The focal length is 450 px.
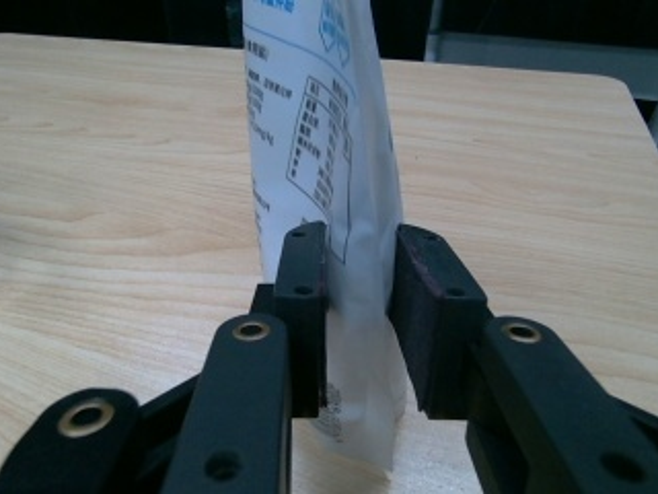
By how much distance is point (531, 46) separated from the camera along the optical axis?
140.4 centimetres

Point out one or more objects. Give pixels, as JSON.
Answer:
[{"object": "pouch", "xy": [321, 124]}]

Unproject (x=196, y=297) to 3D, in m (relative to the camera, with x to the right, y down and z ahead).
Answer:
(-0.061, 0.023, 0.206)

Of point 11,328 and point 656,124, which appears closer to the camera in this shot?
point 11,328

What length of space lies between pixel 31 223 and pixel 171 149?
107mm

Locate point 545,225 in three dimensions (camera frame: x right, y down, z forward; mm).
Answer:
(117, -12, 241)

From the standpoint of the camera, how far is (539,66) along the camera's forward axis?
1.43m

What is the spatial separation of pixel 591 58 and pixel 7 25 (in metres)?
1.67

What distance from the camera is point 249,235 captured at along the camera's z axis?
242 mm

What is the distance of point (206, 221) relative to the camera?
0.832 ft

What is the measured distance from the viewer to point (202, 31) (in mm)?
1459

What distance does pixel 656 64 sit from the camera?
1276mm

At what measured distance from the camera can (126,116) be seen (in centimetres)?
37.6

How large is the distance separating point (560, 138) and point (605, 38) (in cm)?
133.8

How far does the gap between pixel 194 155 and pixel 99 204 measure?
7.6 centimetres

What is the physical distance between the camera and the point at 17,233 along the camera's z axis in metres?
0.25

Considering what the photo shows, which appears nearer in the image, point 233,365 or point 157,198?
point 233,365
